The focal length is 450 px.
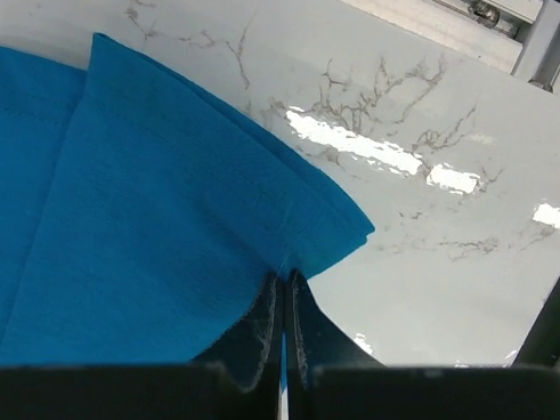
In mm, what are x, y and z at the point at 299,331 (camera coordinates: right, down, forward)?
(4, 26, 94)

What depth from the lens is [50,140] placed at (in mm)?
153

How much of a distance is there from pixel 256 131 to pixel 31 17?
83 millimetres

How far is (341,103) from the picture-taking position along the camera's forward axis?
0.165 meters

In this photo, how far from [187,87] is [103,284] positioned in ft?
0.257

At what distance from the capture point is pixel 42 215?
0.158 metres

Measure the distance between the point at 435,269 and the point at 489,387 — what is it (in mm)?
161

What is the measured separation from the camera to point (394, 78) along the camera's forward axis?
0.539ft

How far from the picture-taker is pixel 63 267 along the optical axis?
164 mm

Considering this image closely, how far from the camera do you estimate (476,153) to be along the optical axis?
0.174 m

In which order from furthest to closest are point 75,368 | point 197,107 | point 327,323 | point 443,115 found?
1. point 443,115
2. point 197,107
3. point 327,323
4. point 75,368

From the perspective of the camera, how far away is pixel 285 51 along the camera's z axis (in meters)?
0.159

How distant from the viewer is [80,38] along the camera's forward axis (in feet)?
0.504

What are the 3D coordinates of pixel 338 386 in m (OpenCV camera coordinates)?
(0.004, 0.013, 0.033)

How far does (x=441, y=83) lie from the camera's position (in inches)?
6.53

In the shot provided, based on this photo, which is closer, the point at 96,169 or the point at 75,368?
the point at 75,368

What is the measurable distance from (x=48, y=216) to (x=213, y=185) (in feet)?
0.197

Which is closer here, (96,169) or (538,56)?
(96,169)

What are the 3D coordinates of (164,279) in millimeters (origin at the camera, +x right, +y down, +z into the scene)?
(-42, 25, 165)

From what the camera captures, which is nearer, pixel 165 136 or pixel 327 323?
pixel 327 323

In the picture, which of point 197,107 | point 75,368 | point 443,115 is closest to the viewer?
point 75,368

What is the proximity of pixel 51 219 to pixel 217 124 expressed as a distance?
6.8cm

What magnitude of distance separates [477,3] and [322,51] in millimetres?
74
